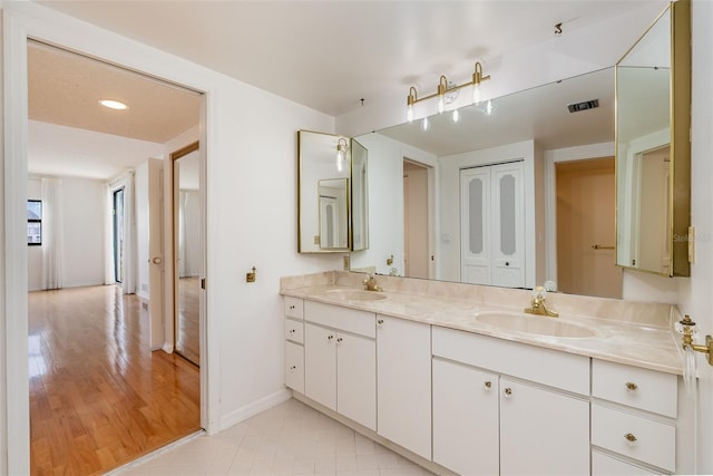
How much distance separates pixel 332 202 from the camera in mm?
2678

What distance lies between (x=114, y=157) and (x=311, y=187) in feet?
14.1

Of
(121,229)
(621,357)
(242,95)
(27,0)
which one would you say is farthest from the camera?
(121,229)

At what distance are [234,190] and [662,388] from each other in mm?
2364

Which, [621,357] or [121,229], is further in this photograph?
[121,229]

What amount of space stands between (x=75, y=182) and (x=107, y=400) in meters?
7.07

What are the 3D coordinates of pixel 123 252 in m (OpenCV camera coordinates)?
(-5.08, 0.32, 6.62)

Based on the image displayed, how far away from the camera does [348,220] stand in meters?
2.71

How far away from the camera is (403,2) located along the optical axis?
4.69 feet

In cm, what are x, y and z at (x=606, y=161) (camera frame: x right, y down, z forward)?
(129, -40, 158)

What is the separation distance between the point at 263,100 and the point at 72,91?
141 centimetres

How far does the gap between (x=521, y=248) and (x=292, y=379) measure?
1914 mm

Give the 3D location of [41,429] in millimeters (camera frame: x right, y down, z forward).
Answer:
(-2095, 1275, 2025)

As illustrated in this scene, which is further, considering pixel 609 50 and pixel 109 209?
pixel 109 209

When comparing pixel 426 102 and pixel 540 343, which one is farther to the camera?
pixel 426 102

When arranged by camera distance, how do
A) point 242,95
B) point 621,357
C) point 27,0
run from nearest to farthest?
point 621,357
point 27,0
point 242,95

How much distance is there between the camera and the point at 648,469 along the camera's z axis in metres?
1.04

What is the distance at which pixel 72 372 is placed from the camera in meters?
2.88

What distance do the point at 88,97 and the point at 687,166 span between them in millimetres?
3631

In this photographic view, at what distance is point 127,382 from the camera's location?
2.71 m

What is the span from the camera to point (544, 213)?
1.79 metres

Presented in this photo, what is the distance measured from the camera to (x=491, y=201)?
2010 mm

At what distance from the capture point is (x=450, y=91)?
2.02 metres
